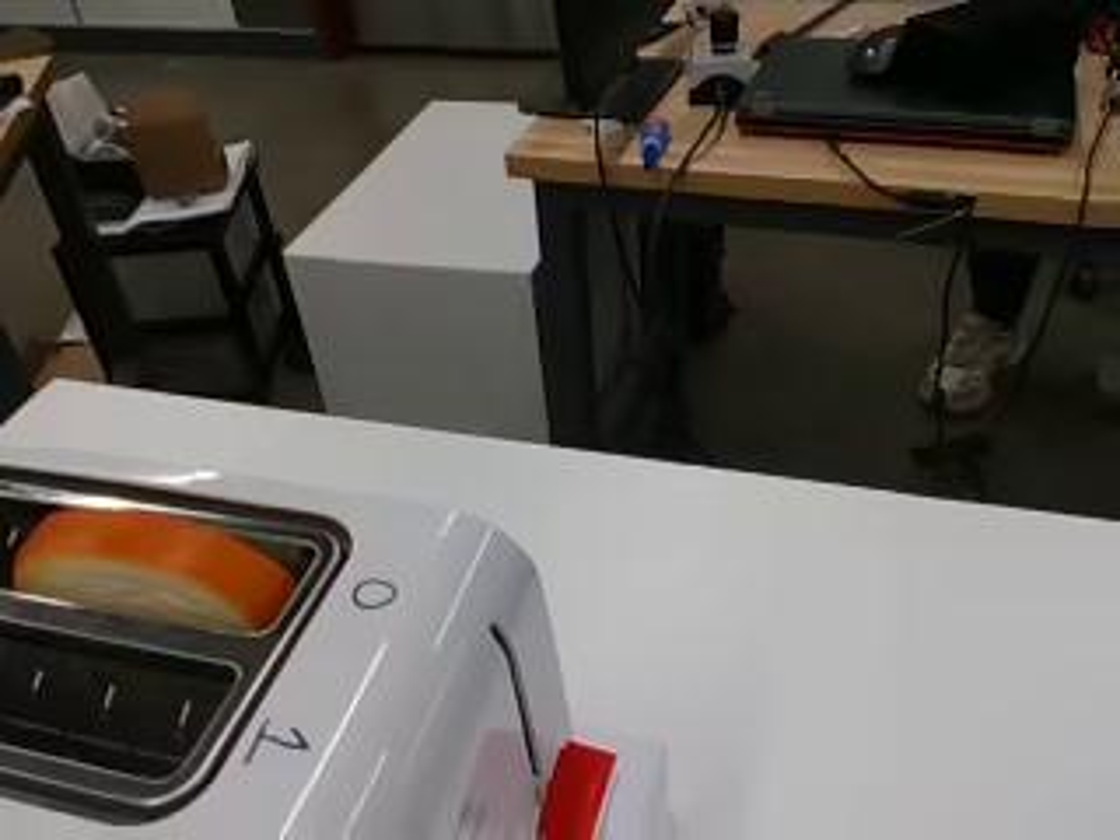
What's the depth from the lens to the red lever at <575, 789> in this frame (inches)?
14.8

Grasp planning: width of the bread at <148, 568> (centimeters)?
3.4

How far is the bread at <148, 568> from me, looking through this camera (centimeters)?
32.9

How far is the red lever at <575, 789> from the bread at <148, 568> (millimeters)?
164

